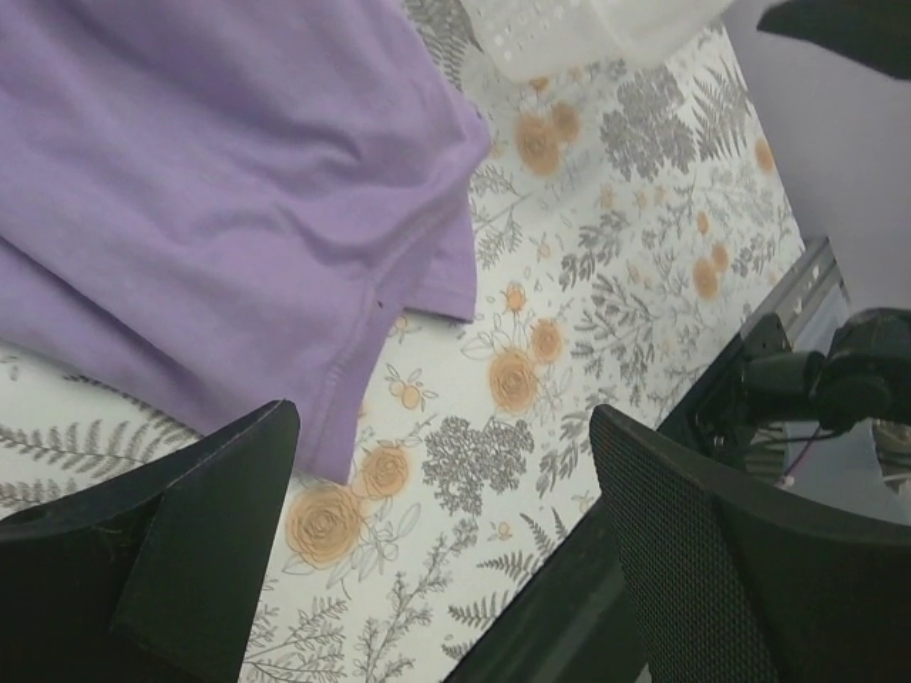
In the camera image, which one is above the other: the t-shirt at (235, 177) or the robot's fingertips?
The t-shirt at (235, 177) appears above the robot's fingertips in the camera image.
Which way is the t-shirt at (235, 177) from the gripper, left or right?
Left, no doubt.
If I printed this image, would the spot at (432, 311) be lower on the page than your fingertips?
No.
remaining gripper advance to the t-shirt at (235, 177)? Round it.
About 5 in along the axis.
